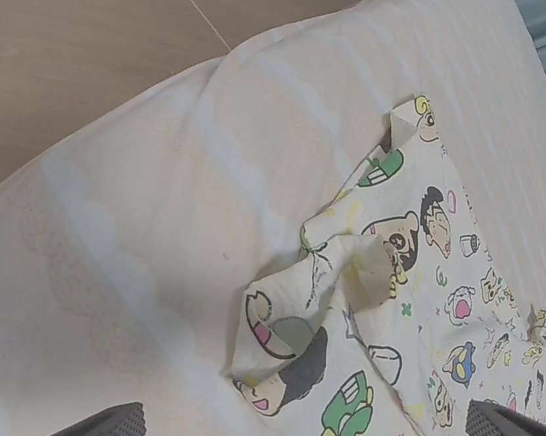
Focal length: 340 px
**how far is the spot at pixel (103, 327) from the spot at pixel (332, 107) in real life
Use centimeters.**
19.4 cm

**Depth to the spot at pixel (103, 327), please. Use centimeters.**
12.6 cm

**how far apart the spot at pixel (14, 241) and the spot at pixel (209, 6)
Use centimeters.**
75.6 cm

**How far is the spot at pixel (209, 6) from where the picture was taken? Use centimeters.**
70.4 cm

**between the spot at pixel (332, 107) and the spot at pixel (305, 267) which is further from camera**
the spot at pixel (332, 107)

